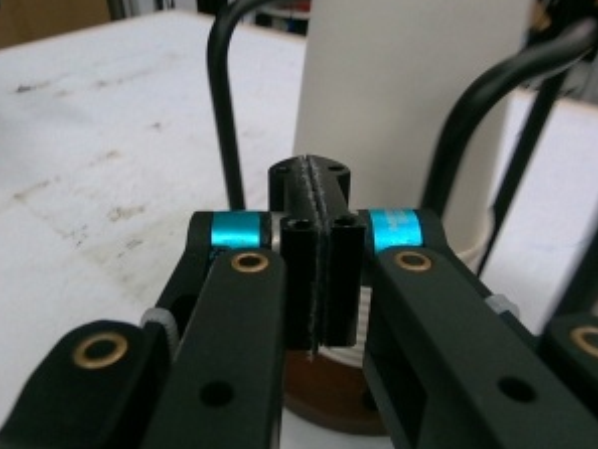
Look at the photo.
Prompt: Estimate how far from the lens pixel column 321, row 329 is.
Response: 8.7 centimeters

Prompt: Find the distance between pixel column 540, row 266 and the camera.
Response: 22.9 centimeters

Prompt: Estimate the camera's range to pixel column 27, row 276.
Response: 21.1 centimeters

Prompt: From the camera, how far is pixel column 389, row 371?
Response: 7.4 centimeters

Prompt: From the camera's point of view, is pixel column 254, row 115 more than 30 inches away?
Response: No

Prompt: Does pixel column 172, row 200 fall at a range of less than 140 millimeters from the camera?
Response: No

